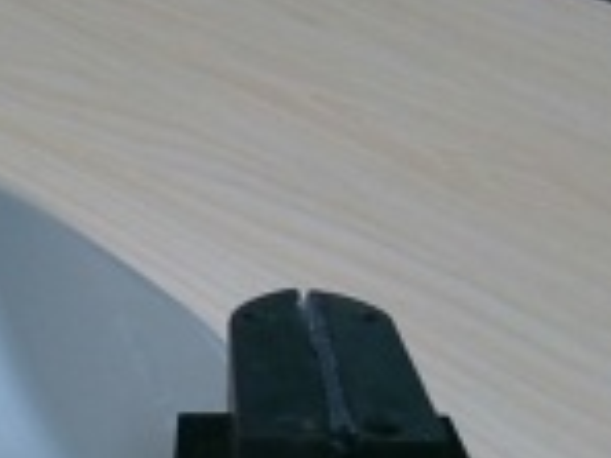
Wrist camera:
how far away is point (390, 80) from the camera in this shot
about 45 cm
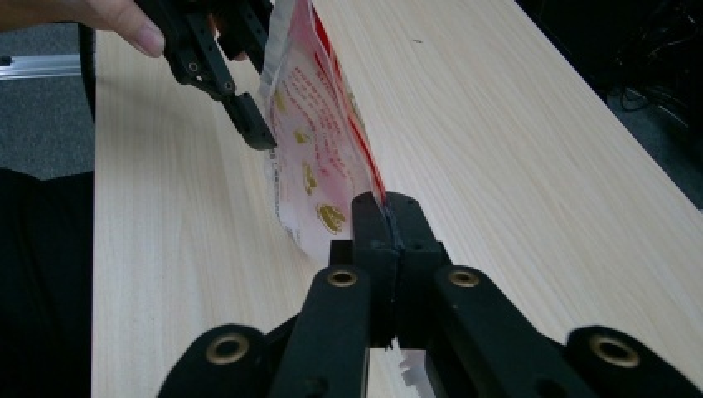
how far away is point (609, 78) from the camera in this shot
about 144 cm
